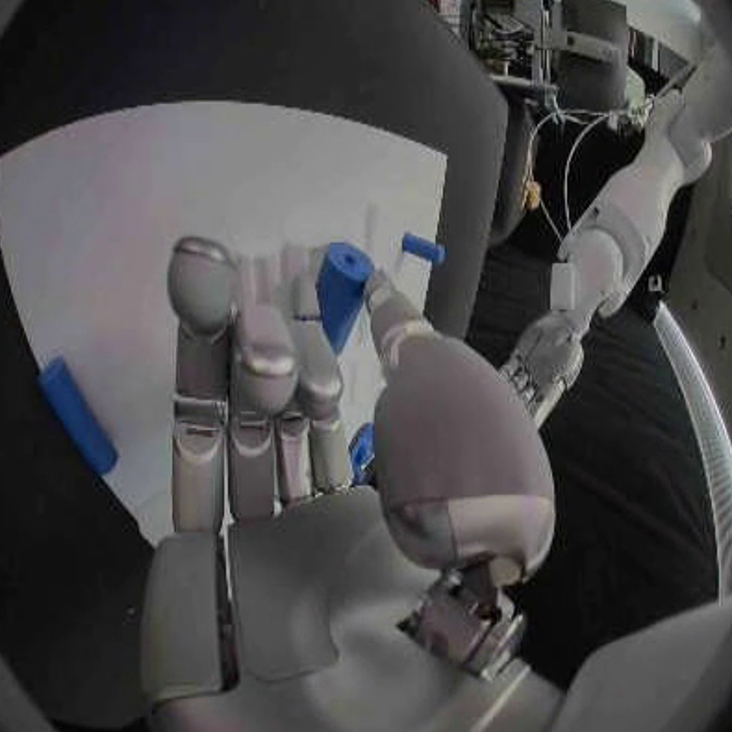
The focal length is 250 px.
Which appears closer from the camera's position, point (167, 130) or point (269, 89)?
point (167, 130)

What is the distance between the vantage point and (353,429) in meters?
0.325

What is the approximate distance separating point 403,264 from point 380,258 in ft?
0.160

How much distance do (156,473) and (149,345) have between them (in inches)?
2.90

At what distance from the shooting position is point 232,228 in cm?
11.7

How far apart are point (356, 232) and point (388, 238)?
49 mm

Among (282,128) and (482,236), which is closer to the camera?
(282,128)

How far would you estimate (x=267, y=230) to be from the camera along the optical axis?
5.34 inches

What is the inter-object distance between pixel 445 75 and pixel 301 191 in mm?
251

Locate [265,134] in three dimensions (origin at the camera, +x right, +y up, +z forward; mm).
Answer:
(-57, 106, 109)

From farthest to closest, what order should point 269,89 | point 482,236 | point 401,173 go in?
point 482,236 > point 401,173 > point 269,89

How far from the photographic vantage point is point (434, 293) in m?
0.413

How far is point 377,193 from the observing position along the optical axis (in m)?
0.199

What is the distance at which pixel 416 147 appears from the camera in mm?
220

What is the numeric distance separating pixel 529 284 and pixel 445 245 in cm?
193.9

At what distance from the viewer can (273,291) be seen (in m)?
0.155

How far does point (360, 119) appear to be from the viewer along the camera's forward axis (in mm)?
156

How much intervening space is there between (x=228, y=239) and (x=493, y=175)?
24.72 inches

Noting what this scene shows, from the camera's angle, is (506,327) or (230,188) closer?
(230,188)

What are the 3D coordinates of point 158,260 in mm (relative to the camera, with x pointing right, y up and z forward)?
(-103, 40, 91)

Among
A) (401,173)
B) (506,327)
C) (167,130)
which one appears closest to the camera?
(167,130)

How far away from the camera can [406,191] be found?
0.764 feet

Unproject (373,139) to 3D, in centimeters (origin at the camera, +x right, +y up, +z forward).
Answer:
(0.8, 15.1, 17.3)
